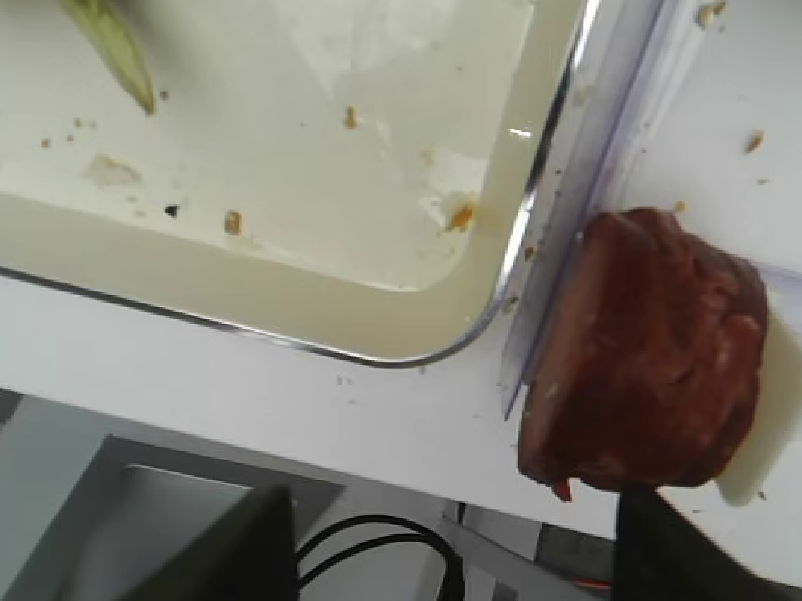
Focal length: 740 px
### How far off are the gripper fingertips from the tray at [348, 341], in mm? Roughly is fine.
My estimate: 85 mm.

